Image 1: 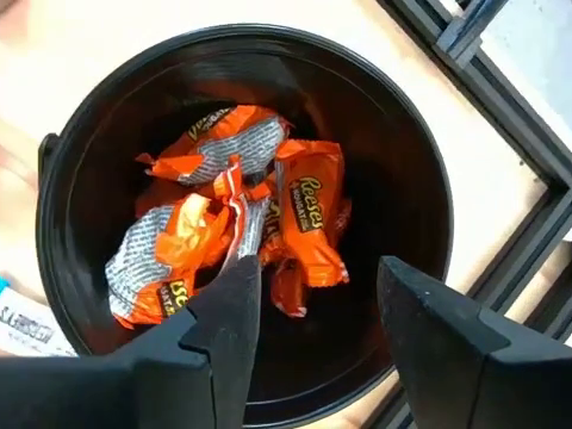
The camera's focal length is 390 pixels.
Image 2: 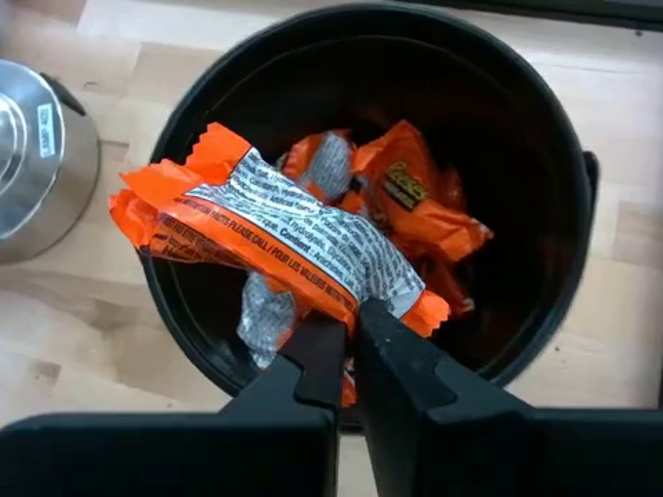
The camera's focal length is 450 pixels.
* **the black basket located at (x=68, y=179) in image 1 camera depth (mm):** 131
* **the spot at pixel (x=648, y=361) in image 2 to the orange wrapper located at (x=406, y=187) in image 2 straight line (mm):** 160
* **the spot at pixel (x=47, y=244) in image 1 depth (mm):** 126
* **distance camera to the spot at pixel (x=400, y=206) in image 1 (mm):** 176
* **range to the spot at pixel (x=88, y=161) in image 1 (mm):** 140
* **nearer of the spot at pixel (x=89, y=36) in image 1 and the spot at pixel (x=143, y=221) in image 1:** spot at pixel (x=143, y=221) in image 1
